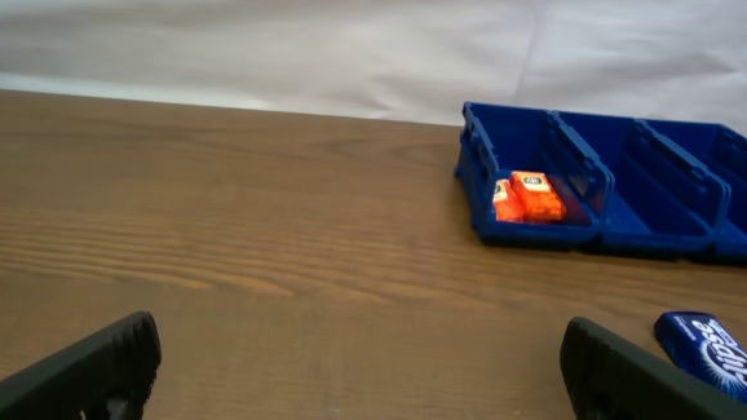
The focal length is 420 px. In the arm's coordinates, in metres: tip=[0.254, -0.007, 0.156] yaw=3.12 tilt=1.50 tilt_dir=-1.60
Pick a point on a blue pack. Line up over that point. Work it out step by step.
Blue pack: at (719, 358)
Where the gripper would land: below the image
Offset right in the image ≈ 0.243 m
Offset up in the image ≈ 0.124 m
Image right, in the arm's axes = (cos(yaw), sin(yaw)) = (cos(3.12), sin(3.12)) = (-1.000, 0.022)
Image up, in the arm's axes = (-sin(yaw), cos(yaw)) = (-0.022, -1.000)
Move = offset right × image right + offset up × image up = 0.243 × (-1.000, 0.022) + 0.124 × (-0.022, -1.000) = (-0.246, -0.119) m
Goal = tip + move = (0.254, -0.007) + (-0.246, -0.119) = (0.008, -0.126) m
Distance to move = √((-0.246)² + (-0.119)²) = 0.273 m
Lined up to begin with (within 0.02 m)? 0.273 ≥ 0.02, so no
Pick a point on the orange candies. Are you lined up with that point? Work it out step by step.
Orange candies: at (527, 197)
Where the gripper would land: below the image
Offset right in the image ≈ 0.162 m
Offset up in the image ≈ 0.284 m
Image right, in the arm's axes = (cos(yaw), sin(yaw)) = (cos(3.12), sin(3.12)) = (-1.000, 0.022)
Image up, in the arm's axes = (-sin(yaw), cos(yaw)) = (-0.022, -1.000)
Move = offset right × image right + offset up × image up = 0.162 × (-1.000, 0.022) + 0.284 × (-0.022, -1.000) = (-0.168, -0.280) m
Goal = tip + move = (0.254, -0.007) + (-0.168, -0.280) = (0.086, -0.287) m
Distance to move = √((-0.168)² + (-0.280)²) = 0.327 m
Lined up (within 0.02 m)? 0.327 ≥ 0.02, so no
